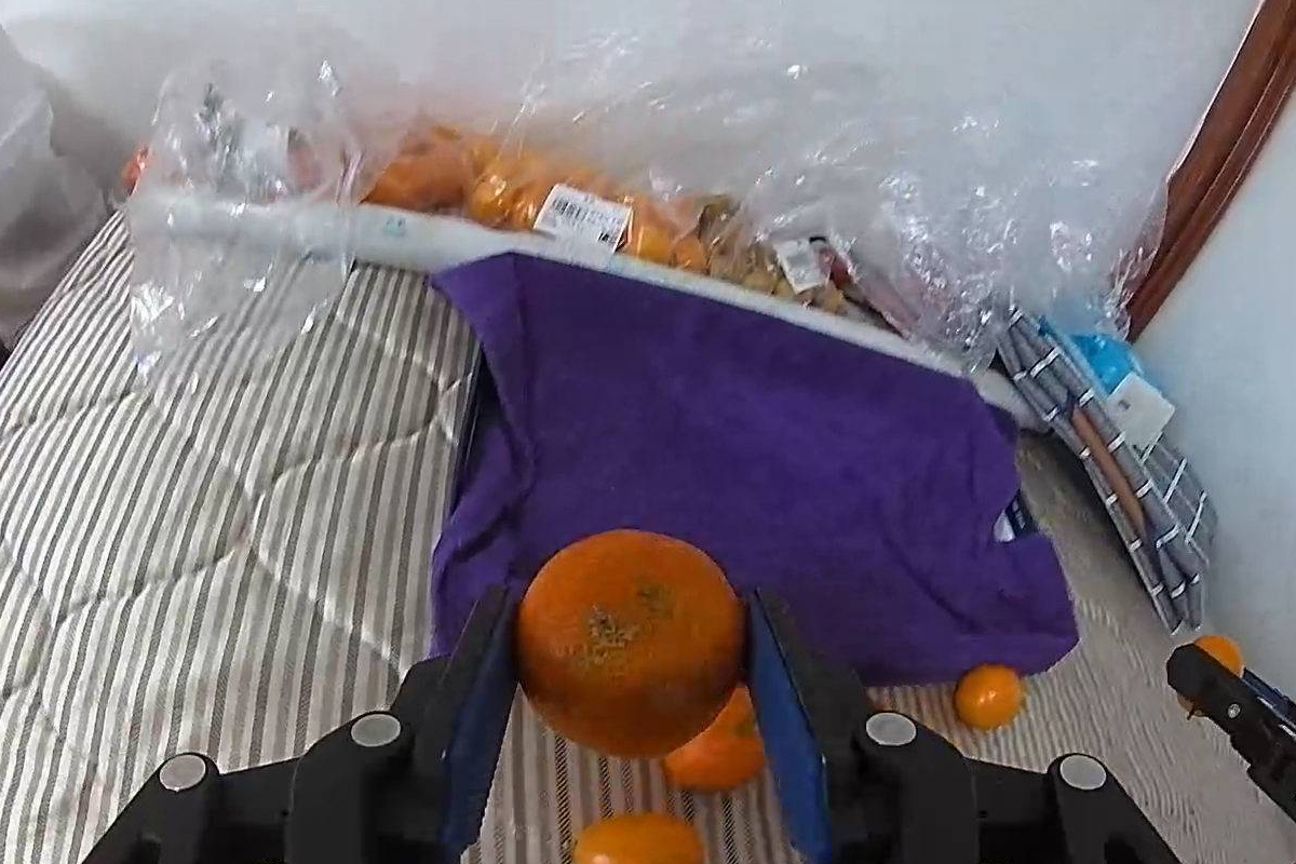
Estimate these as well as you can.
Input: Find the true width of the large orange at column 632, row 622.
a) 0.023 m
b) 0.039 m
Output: b
